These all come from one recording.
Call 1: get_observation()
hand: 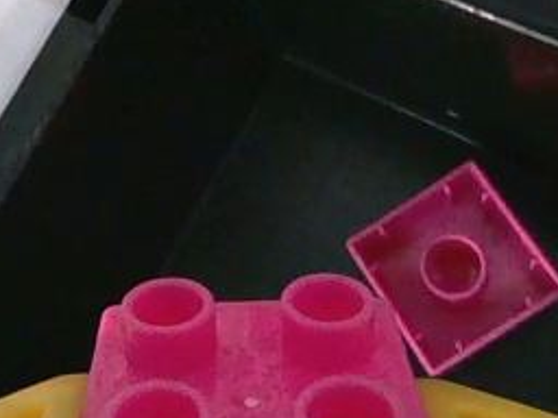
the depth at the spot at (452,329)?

approximately 0.18 m

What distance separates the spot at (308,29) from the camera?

approximately 0.18 m

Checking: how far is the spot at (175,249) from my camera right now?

approximately 0.21 m

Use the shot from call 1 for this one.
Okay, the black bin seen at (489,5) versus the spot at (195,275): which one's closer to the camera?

the black bin seen at (489,5)

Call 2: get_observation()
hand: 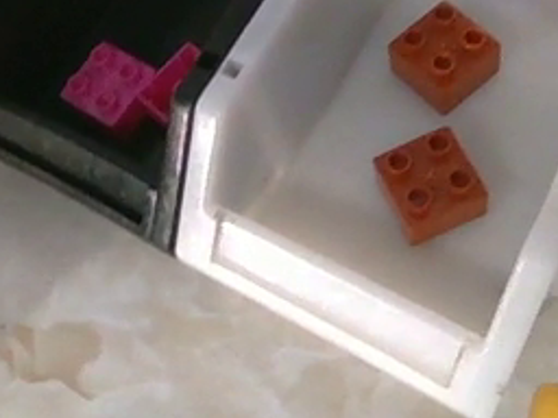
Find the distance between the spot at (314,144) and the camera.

approximately 0.35 m

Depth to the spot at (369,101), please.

approximately 0.36 m

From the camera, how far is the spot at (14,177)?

approximately 0.38 m

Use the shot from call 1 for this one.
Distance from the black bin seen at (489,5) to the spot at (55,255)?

approximately 0.09 m

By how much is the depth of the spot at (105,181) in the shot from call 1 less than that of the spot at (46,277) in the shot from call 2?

0.19 m

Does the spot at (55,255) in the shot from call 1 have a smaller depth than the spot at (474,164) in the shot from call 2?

yep

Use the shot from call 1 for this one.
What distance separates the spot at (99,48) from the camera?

approximately 0.15 m

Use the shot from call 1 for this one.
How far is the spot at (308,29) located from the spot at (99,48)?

approximately 0.05 m

